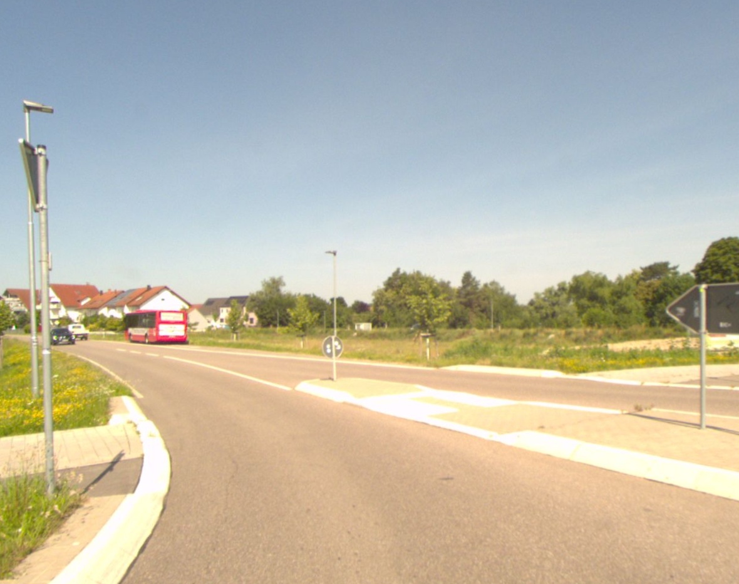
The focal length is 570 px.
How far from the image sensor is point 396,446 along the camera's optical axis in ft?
27.4

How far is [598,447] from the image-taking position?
7.10 metres

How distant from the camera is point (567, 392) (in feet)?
45.8

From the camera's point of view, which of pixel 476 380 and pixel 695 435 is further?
pixel 476 380

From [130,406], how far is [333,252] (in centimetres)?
1643

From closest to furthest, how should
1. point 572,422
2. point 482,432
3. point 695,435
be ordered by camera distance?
1. point 695,435
2. point 482,432
3. point 572,422

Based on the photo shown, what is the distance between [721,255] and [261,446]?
266 ft

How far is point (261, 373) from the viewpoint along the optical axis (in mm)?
20782

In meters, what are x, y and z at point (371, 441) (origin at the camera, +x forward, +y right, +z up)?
(8.43, 0.06, -2.24)

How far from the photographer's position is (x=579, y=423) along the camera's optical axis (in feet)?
31.1

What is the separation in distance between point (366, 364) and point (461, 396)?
8.92m

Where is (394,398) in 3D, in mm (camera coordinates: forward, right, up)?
(12582, 605, -2388)

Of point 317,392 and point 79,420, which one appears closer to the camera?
point 79,420

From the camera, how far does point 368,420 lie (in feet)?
33.7

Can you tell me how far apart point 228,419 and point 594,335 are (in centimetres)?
6289

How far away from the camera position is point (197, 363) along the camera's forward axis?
27.1 m

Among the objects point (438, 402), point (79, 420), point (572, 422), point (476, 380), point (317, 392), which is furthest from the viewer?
point (476, 380)

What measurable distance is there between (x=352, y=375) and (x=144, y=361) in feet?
50.8

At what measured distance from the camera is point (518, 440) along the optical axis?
27.1ft

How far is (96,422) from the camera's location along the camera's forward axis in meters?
10.5

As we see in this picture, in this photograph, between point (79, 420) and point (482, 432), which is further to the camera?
point (79, 420)

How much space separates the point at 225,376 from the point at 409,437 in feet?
40.8

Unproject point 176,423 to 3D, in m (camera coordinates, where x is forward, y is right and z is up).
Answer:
(10.95, -3.58, -2.51)
